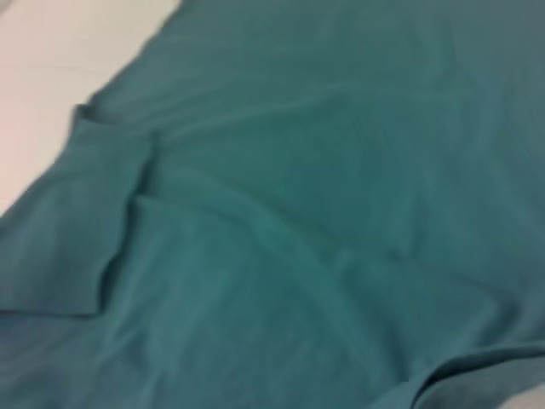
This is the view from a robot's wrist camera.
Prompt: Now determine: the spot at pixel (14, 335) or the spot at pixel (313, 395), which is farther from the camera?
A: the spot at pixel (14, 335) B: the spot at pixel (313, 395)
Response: A

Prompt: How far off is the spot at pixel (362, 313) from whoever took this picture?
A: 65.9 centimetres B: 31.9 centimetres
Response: B

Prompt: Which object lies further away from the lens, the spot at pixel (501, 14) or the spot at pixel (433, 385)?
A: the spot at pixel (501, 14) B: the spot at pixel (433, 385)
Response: A

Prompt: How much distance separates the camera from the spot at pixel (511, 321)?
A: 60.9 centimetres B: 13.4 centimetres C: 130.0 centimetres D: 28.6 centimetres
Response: D

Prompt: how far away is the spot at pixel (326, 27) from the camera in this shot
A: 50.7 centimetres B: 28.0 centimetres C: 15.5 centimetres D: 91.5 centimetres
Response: A

